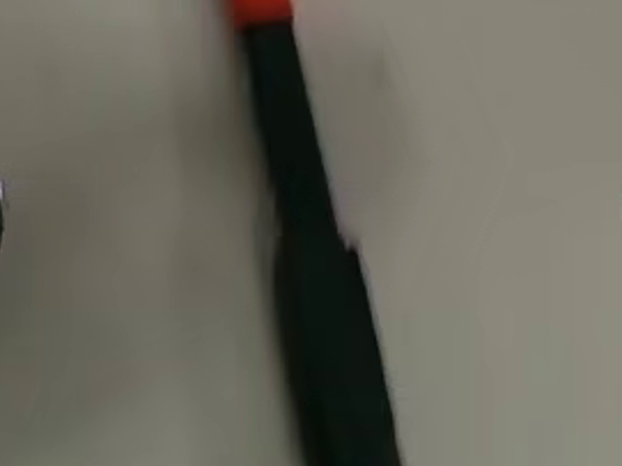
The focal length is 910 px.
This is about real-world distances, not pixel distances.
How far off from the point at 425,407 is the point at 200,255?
4.1 centimetres

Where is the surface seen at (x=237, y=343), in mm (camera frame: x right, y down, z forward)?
(-11, 16, 138)

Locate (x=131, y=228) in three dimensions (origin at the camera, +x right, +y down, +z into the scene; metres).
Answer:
(-0.027, -0.001, 0.138)

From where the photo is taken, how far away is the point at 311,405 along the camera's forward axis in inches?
5.37

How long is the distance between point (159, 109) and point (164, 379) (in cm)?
4.2

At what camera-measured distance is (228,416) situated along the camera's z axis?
136 mm

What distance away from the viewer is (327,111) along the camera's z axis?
0.148m

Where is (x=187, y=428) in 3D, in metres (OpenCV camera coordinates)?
(-0.018, 0.028, 0.134)

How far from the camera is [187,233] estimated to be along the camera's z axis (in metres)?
0.140

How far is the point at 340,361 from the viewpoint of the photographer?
13.6 centimetres

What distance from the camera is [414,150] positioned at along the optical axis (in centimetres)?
14.9

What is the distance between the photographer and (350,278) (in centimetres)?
13.9

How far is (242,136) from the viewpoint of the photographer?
0.144m

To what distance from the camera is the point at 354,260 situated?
14.0 centimetres
